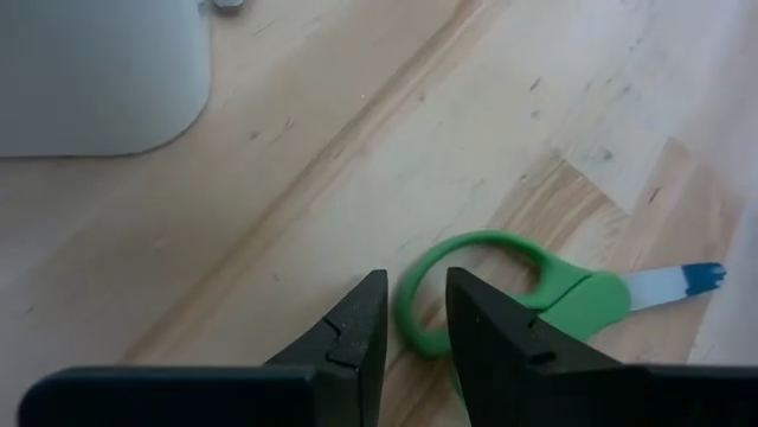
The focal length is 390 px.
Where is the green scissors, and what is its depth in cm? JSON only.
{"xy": [580, 298], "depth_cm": 12.2}
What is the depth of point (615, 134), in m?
0.15
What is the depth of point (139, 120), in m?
0.10
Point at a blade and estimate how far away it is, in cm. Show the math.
Pixel: (659, 286)
Endpoints: (672, 267), (678, 299)
Size in pixels = √((678 - 672)² + (299 - 267)²) = 33 px
Real size ≈ 1.1 cm
Depth = focal length × real size / size in pixels = 390 × 1.1 / 33 = 13.0 cm
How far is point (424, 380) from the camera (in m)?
0.11
